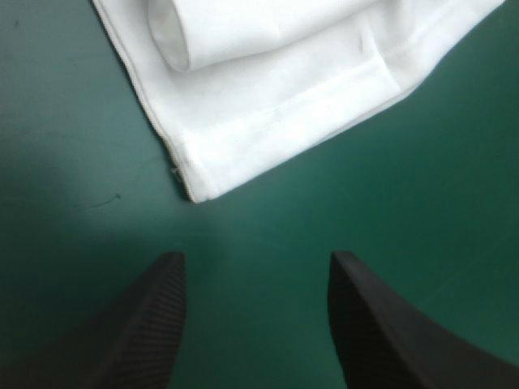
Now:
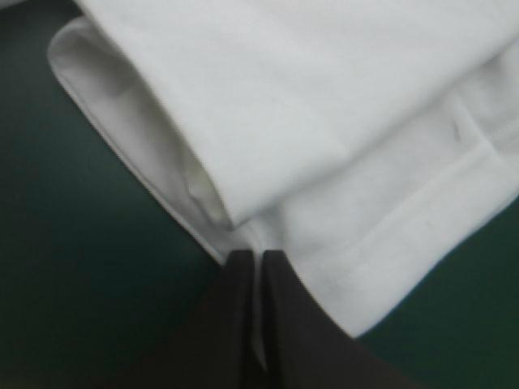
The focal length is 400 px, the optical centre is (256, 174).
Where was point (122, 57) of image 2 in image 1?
out of view
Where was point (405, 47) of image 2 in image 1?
out of view
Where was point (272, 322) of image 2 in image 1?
on the gripper
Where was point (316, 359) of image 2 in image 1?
on the gripper
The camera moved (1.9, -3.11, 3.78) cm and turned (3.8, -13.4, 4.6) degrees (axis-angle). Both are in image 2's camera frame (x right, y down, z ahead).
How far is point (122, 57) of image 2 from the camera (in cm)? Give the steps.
Same point in image 1: out of view, so can't triangulate
Depth ≈ 11.5 cm
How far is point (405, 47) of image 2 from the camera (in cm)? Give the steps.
Same point in image 1: out of view, so can't triangulate
Depth ≈ 13.7 cm
